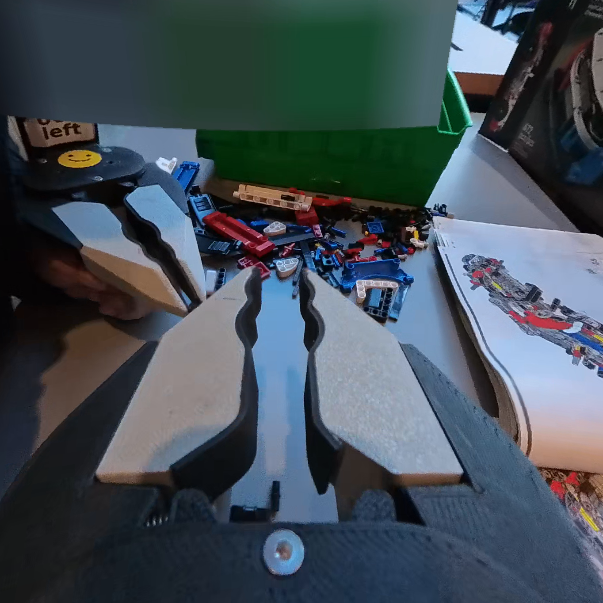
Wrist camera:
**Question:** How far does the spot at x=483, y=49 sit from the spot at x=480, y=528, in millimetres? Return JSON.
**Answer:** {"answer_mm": 972}

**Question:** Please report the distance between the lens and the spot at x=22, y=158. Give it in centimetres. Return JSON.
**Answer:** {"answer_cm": 25.2}

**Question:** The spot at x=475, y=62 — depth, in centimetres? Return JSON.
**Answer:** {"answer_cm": 69.1}

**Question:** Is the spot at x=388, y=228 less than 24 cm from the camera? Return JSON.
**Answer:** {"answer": false}

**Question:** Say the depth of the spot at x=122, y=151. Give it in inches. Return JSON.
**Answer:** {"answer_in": 9.4}

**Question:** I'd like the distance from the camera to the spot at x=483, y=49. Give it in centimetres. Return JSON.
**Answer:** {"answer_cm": 77.3}

